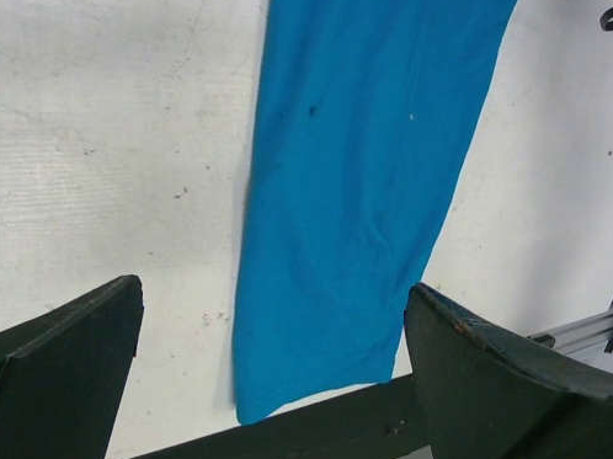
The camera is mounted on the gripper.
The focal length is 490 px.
Q1. Identify the one closer to the camera: the surface at (174,7) or the surface at (293,234).
A1. The surface at (174,7)

Q2. closer to camera: the surface at (564,240) or the surface at (60,0)?
A2. The surface at (60,0)

Q3. Are the camera and the surface at (92,431) separated by more than 2 in? Answer yes or no.
A3. Yes

Q4. So how far away from us is the surface at (545,62) in this picture?
A4. 17.4 in

Q5. Camera distance of the surface at (175,431)?
A5. 14.9 in

Q6. What's the length of the vector from the surface at (174,7) to the surface at (293,234)?
A6. 6.7 in

